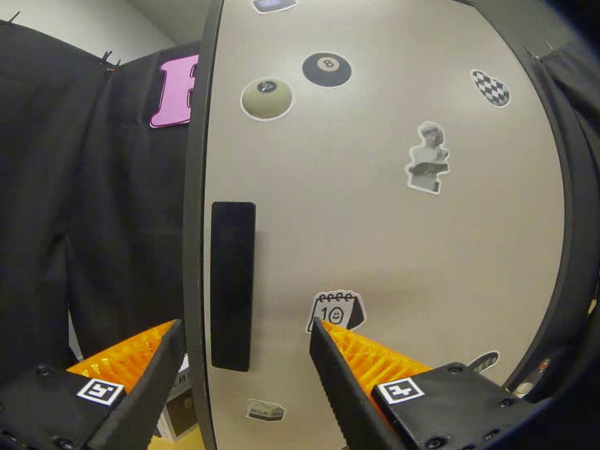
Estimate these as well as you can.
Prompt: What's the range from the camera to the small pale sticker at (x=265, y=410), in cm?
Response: 21.1 centimeters

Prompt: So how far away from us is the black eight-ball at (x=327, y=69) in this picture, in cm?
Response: 19.9 centimeters

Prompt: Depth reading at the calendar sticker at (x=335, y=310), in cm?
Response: 20.3 centimeters

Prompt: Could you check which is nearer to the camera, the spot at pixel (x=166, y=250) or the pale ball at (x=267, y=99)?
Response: the pale ball at (x=267, y=99)

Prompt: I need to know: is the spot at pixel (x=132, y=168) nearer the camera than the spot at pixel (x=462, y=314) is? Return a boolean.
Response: false

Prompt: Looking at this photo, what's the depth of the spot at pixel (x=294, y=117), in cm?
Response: 20.3 centimeters

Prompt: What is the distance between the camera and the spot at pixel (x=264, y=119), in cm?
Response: 20.5 centimeters

